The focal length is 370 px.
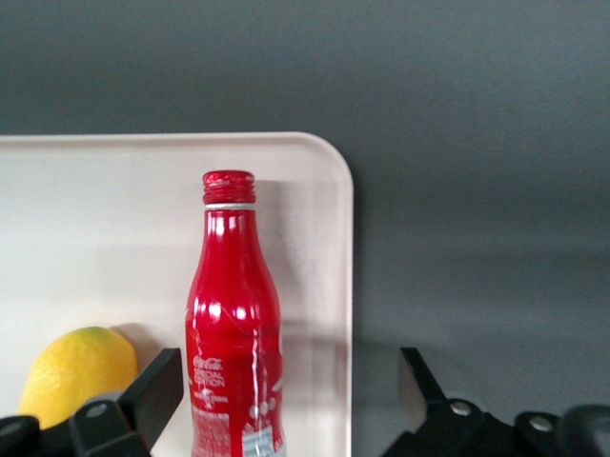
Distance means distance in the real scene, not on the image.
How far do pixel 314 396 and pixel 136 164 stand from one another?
18.7cm

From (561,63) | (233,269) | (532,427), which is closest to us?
(532,427)

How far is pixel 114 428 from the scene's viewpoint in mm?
88

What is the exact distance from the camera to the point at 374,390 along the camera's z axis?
23.0 cm

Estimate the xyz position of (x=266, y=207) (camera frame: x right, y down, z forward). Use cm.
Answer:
(-2.7, -1.4, 23.2)

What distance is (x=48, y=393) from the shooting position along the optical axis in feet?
0.610

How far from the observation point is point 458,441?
0.270 ft

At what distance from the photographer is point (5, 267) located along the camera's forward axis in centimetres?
24.0

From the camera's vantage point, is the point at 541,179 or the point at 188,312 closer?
the point at 188,312

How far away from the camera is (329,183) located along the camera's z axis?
9.02 inches

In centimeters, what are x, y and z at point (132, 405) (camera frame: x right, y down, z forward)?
(-5.2, 5.2, 10.6)

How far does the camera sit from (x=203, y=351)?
170mm

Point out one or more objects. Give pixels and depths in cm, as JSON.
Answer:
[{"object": "coke bottle", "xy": [233, 324], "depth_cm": 17.0}, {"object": "tray", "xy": [96, 238], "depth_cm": 23.7}]

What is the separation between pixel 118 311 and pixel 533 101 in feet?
0.962

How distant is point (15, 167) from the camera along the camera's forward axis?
0.784ft

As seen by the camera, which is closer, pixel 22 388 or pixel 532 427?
pixel 532 427

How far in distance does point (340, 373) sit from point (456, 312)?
81mm

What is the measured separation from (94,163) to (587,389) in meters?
0.341
